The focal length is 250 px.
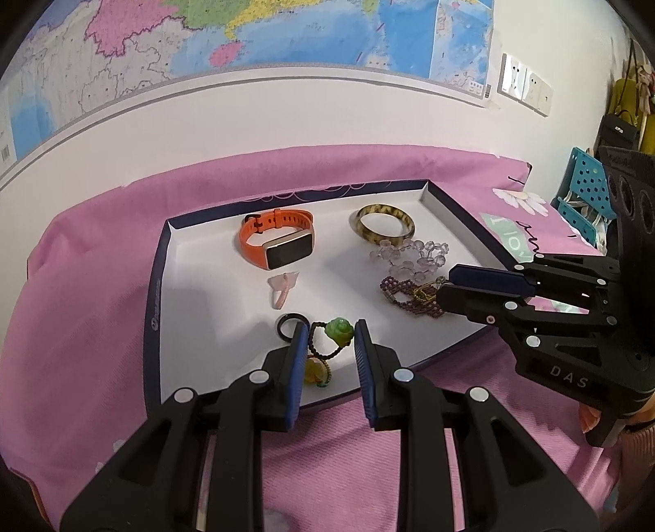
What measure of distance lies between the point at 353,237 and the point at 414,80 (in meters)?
0.259

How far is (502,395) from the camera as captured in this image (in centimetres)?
13.2

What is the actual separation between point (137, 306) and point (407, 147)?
1.294 ft

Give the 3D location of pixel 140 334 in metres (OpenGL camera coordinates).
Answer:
(-0.146, -0.054, -0.149)

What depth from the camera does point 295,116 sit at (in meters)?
0.273

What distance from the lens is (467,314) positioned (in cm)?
12.5

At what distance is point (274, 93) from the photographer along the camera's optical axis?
0.799ft

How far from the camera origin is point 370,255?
0.730ft

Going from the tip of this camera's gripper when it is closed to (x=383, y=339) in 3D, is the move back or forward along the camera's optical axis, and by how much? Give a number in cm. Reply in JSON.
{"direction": "forward", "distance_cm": 3.6}

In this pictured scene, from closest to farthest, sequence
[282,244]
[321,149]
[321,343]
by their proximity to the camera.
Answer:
[321,343], [282,244], [321,149]

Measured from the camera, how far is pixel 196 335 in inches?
6.13

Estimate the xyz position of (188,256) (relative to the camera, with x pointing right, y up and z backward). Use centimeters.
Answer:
(-13.1, 0.7, -20.8)

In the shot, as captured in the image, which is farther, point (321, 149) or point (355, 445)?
point (321, 149)

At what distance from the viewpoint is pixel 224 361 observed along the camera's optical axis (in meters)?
0.146

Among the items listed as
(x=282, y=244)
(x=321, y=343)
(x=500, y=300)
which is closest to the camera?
(x=500, y=300)

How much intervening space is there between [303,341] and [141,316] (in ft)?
0.494

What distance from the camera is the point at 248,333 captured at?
0.531 feet

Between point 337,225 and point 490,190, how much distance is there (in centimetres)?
30.2

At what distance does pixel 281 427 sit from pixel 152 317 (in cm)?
12.3

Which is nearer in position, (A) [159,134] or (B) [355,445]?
(B) [355,445]

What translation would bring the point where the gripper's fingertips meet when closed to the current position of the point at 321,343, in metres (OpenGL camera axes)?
(-0.005, -0.018, -0.031)

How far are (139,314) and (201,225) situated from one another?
0.102 m

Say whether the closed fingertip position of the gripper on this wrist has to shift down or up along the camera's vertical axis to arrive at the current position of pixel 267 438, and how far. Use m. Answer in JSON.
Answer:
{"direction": "down", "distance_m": 0.064}

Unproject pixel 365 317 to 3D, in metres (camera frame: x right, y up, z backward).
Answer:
(0.026, -0.038, -0.178)

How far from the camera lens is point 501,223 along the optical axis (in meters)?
0.273

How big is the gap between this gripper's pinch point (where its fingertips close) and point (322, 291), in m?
0.063

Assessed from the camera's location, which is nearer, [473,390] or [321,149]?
[473,390]
